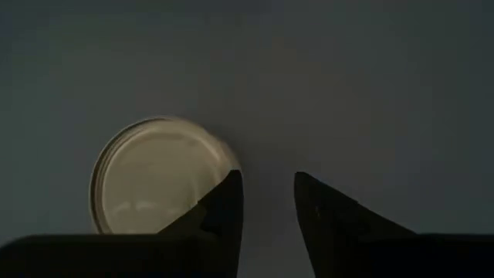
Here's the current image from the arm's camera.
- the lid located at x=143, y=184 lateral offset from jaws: left: 64 mm
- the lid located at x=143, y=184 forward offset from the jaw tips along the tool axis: 15 mm
